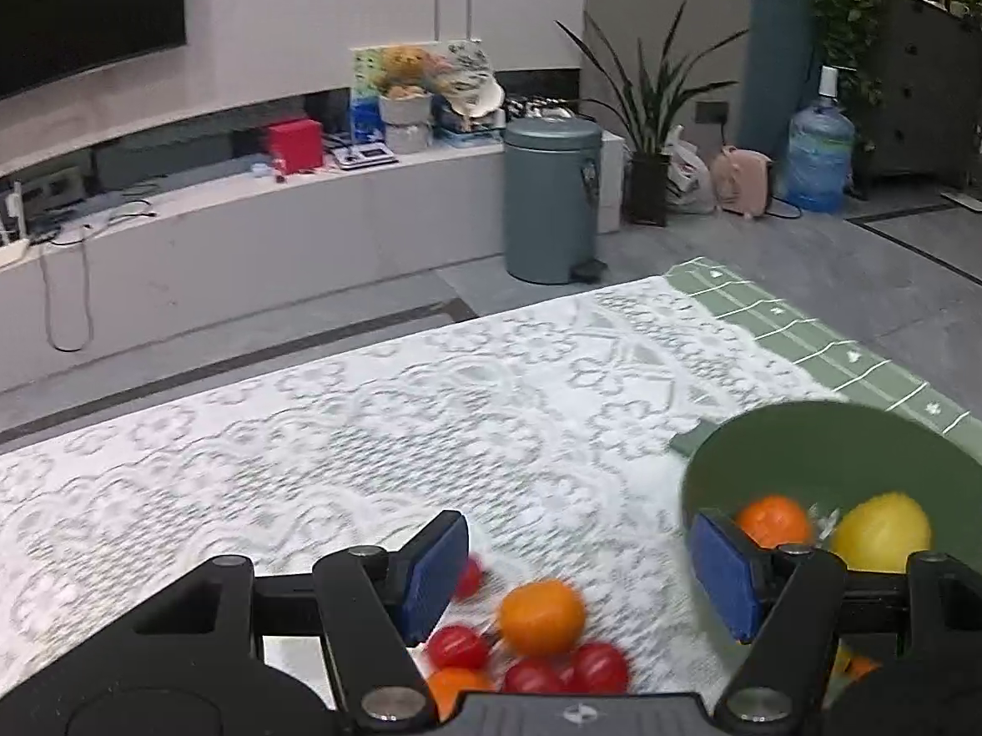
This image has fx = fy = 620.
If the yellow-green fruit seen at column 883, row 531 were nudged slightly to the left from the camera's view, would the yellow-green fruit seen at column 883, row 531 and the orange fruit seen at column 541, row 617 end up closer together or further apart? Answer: closer together
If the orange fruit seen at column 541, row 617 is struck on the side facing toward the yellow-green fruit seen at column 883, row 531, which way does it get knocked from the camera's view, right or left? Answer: left
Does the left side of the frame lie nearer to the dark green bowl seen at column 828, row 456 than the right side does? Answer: no
